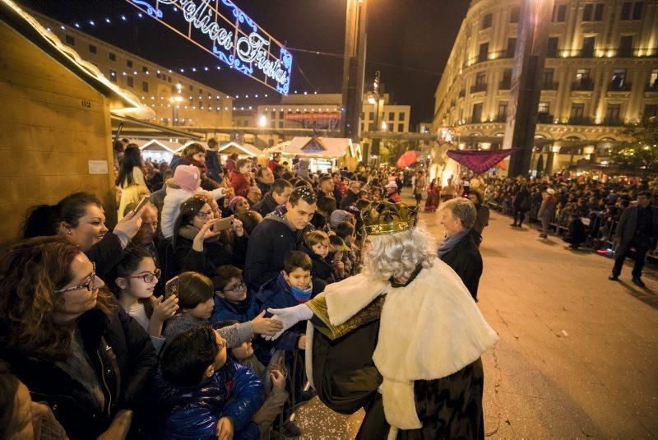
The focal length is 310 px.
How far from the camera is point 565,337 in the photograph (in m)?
4.98

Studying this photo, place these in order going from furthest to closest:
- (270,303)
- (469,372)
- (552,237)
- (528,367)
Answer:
(552,237) → (528,367) → (270,303) → (469,372)

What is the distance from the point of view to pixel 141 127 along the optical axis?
6.20 meters

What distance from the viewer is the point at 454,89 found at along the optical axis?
56.7m

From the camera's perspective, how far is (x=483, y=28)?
43969 millimetres

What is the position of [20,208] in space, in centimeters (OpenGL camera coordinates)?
(-290, 11, -295)

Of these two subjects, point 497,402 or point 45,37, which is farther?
point 497,402

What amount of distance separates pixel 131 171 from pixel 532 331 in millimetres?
6903

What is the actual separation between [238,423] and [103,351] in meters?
0.85

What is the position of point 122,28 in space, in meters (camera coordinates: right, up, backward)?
(-19.43, 18.00, -29.38)

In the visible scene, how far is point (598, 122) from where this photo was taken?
40.6 m

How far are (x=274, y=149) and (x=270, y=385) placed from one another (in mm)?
22482

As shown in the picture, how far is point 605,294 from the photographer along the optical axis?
6746mm

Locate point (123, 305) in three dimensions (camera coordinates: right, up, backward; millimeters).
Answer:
(-1551, -646, -2363)

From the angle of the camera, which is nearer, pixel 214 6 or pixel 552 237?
pixel 214 6

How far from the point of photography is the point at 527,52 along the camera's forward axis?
19.6m

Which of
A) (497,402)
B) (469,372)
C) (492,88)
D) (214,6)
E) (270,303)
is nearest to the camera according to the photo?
(469,372)

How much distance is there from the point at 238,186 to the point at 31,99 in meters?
4.05

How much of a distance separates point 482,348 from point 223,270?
7.20 feet

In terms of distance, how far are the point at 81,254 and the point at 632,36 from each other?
58.5m

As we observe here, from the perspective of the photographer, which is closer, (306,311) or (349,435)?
(306,311)

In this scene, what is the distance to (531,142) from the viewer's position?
813 inches

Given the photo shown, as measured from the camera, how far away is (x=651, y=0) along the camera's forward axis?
1458 inches
